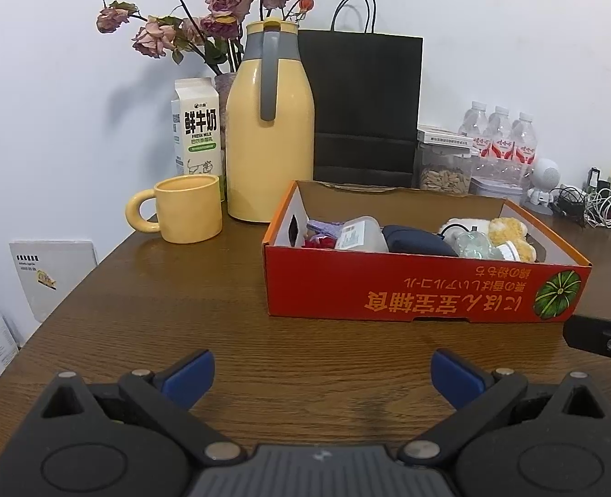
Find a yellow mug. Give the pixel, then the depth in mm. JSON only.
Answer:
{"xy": [187, 209], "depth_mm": 424}

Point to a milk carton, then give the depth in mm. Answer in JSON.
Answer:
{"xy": [198, 130], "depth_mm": 538}

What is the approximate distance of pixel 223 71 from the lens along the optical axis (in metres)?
0.57

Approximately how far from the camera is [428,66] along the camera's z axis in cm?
61.8

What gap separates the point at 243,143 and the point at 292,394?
359 mm

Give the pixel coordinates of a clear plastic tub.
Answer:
(360, 235)

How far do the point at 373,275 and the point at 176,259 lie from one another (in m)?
0.25

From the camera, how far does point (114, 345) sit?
0.25 metres

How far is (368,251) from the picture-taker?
285mm

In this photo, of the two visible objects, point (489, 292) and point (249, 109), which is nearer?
point (489, 292)

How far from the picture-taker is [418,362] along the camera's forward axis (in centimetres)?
24.6

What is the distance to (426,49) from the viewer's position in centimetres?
60.1

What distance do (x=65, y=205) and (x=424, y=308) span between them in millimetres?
949

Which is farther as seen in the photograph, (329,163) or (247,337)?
(329,163)

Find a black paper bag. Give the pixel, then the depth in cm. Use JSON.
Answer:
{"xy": [364, 109], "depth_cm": 56.9}

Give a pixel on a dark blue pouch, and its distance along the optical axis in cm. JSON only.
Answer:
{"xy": [417, 242], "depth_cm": 31.2}

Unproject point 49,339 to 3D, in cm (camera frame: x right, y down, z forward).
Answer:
(-24.9, 8.2, 25.1)

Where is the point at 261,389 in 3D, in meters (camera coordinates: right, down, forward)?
(-0.032, 0.098, 0.223)

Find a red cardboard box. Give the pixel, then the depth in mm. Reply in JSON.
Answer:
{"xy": [421, 289], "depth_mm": 273}

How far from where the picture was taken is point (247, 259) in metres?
0.40

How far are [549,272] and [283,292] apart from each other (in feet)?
0.81

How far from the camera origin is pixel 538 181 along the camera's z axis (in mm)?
644

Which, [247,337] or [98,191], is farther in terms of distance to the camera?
[98,191]
